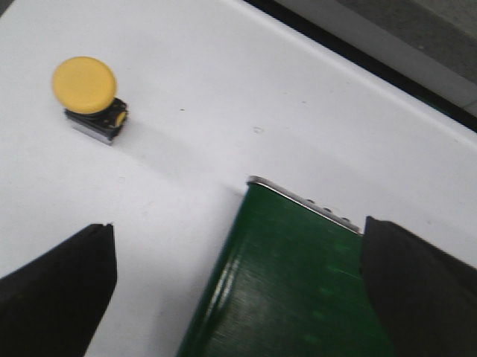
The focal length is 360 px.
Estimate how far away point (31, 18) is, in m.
0.31
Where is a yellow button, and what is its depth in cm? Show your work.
Position in the image: (83, 81)
Opposite edges: (84, 56), (84, 114)
Apparent size = 114 - 56 = 58 px
Real size ≈ 3.7 cm
Depth = focal length × real size / apparent size = 360 × 3.7 / 58 = 23.0 cm
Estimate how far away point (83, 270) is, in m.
0.08
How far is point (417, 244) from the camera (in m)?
0.08
